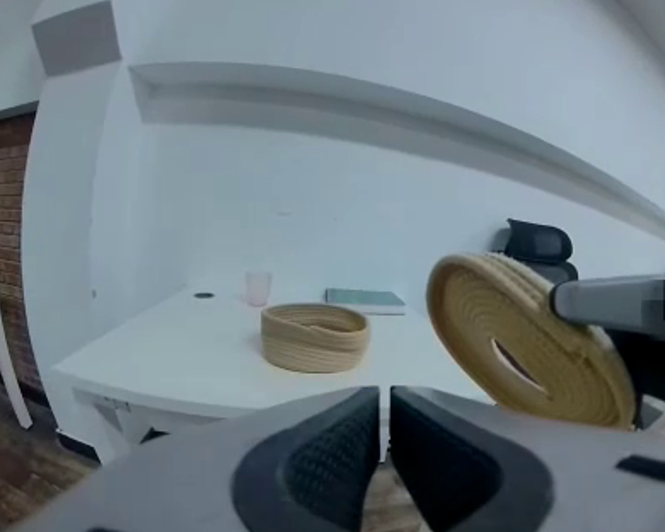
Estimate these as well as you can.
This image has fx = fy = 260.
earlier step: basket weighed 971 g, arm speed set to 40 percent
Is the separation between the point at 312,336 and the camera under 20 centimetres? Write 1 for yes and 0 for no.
0
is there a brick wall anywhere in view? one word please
yes
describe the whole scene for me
a white table stands against a white wall, with a round woven basket, a pinkish cup and a flat green item that looks like a book on it. a tan woven piece with a slot in it is held up on the right by a grey arm or tool. there's a black chair behind it, and part of a brick wall shows on the far left.
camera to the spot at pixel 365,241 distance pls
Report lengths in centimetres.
91.4 centimetres.
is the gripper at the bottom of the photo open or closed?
it looks closed, with its two dark fingers almost touching.
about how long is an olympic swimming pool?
an olympic swimming pool is 50 metres long.
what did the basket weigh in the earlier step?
971 g
